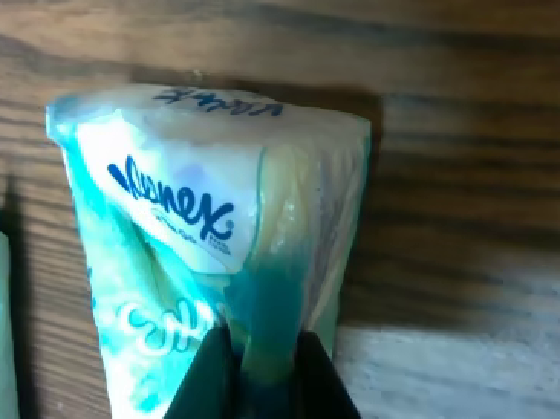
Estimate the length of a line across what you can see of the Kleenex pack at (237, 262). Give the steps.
Physical size ≈ 5.2 cm
Endpoints: (199, 89), (268, 399)
Size in the image = √((268 − 199)² + (399 − 89)²) = 318 px
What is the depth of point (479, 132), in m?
0.08
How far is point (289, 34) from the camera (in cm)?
8.6
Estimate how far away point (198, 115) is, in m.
0.07
